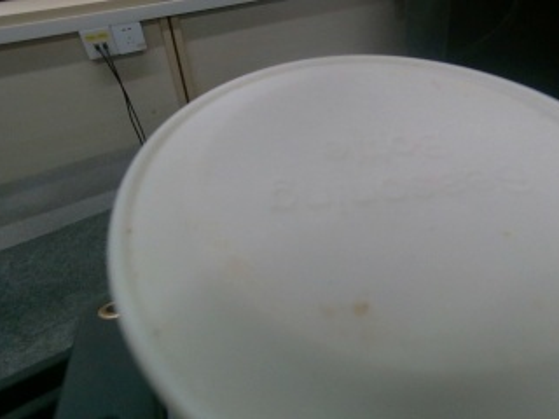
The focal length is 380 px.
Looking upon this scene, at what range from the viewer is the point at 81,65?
1.258 metres

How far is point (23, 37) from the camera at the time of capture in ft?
3.761

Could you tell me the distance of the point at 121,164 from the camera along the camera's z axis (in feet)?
5.006

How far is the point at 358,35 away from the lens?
1.511 m

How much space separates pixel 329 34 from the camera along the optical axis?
1.466m

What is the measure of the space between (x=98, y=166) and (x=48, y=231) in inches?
11.55

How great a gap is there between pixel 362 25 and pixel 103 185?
3.945 feet

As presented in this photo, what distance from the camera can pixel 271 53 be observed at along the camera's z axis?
1.432 m

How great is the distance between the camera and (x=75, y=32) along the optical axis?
3.910 feet

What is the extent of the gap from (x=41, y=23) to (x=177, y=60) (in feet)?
1.280

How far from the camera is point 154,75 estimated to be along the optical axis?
1345 mm

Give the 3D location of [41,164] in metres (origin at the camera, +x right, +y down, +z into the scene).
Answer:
(-0.850, -0.159, 1.411)

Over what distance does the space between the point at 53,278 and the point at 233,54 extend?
0.980 metres

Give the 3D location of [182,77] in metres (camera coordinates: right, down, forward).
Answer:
(-0.344, -0.471, 1.379)
